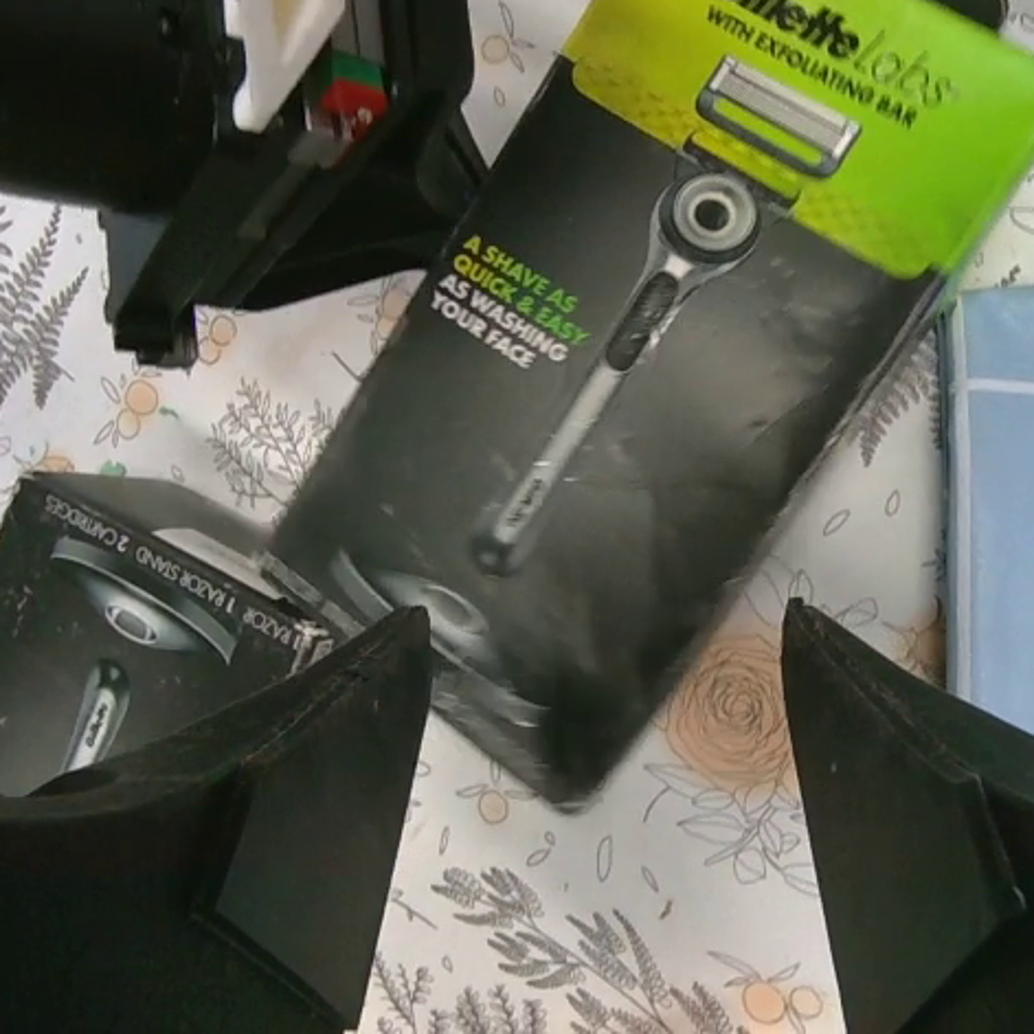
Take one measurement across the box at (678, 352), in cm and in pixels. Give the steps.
Real size ~ 9.3 cm
Endpoints: (468, 217), (824, 447)
Size in the image = sqrt((824 - 468)**2 + (447 - 217)**2) = 424 px
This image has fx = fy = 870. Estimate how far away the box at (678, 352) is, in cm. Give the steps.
Depth = focal length * real size / size in the image = 870 * 9.3 / 424 = 19.1 cm
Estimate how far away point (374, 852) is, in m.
0.115
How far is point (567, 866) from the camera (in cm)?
24.1
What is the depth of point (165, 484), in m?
0.264
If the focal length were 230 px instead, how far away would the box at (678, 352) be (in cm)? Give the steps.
Depth = focal length * real size / size in the image = 230 * 9.3 / 424 = 5.0 cm
